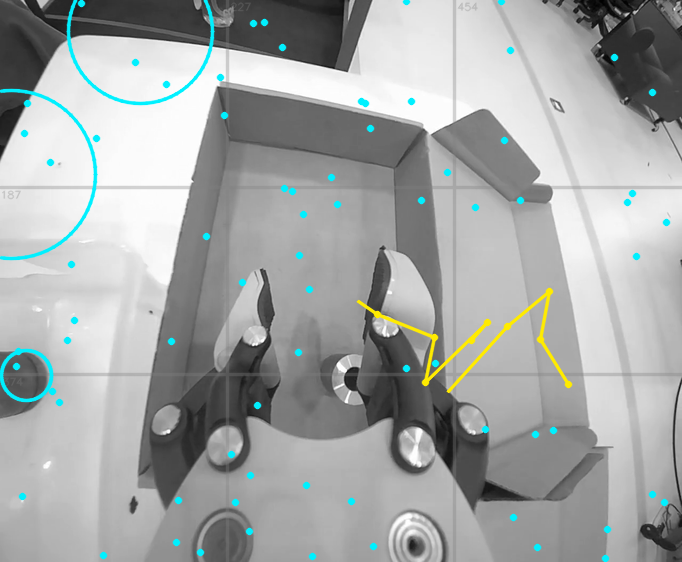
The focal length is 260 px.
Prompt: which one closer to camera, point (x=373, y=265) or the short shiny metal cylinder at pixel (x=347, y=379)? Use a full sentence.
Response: Depth-wise, of point (x=373, y=265) and the short shiny metal cylinder at pixel (x=347, y=379), the nearer is the short shiny metal cylinder at pixel (x=347, y=379).

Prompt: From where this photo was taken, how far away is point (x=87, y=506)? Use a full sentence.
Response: Seen from the camera, point (x=87, y=506) lies at a depth of 0.170 m.

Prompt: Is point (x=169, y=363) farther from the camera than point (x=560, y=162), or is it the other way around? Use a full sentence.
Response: In terms of distance to the camera, between point (x=169, y=363) and point (x=560, y=162) the larger belongs to point (x=560, y=162).

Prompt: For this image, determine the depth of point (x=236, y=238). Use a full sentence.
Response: From where the picture was taken, point (x=236, y=238) is about 0.261 m away.

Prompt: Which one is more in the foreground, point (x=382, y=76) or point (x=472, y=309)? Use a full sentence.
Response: Of point (x=382, y=76) and point (x=472, y=309), nearest the camera position is point (x=472, y=309).

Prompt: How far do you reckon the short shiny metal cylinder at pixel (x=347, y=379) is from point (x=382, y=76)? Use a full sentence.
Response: The Euclidean distance from the short shiny metal cylinder at pixel (x=347, y=379) to point (x=382, y=76) measures 1.559 m.

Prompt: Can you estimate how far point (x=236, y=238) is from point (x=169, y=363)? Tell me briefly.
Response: Straight-line distance, point (x=169, y=363) to point (x=236, y=238): 0.129 m.

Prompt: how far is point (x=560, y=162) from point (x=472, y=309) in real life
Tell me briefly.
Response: Straight-line distance, point (x=472, y=309) to point (x=560, y=162): 1.898 m.

